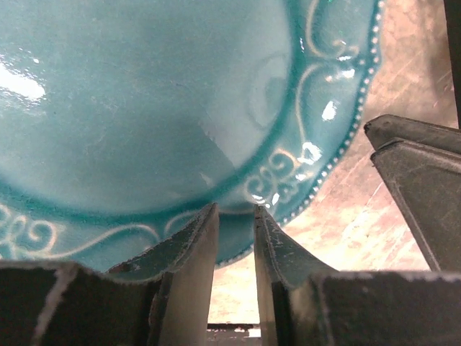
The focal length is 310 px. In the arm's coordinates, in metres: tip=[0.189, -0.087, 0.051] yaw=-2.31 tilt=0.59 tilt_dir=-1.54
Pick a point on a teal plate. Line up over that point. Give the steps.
Teal plate: pixel (137, 109)
Spot straight below the gripper: (228, 203)
Error right in the image ≈ -0.035 m
Error up in the image ≈ 0.049 m
Image right, in the arm's axes = (cos(yaw), sin(yaw)) = (cos(-2.31), sin(-2.31)) = (-0.674, -0.739)
Image up, in the arm's axes = (-sin(yaw), cos(yaw)) = (0.739, -0.674)
Move = error right × image right + error up × image up = -0.035 × (-0.674, -0.739) + 0.049 × (0.739, -0.674) = (0.060, -0.007) m
Target = tip + move = (0.189, -0.087) + (0.060, -0.007) = (0.249, -0.094) m
Length of the move = √(0.060² + (-0.007)²) = 0.060 m
Lined up already (within 0.02 m)? 0.060 ≥ 0.02, so no
